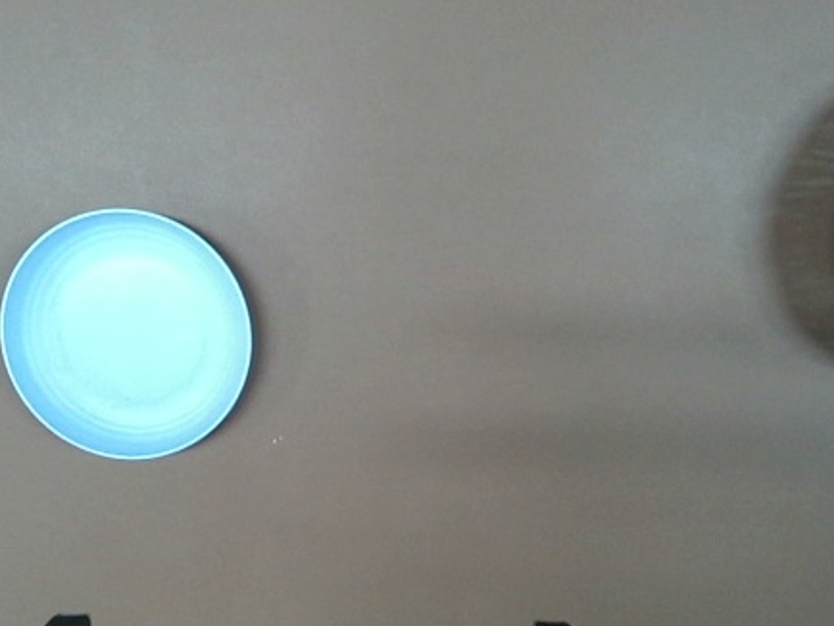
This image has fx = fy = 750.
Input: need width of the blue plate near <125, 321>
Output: Looks like 19.9 cm.
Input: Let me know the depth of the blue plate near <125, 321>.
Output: Roughly 59.9 cm from the viewpoint.
